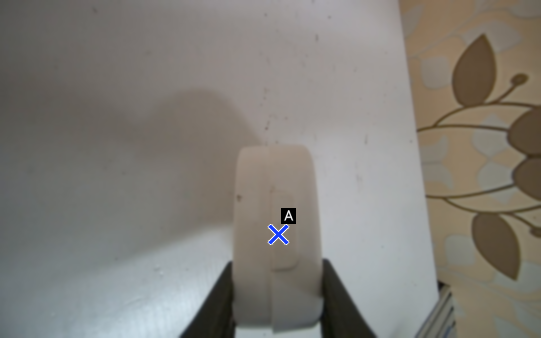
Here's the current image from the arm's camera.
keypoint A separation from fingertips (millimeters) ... 28
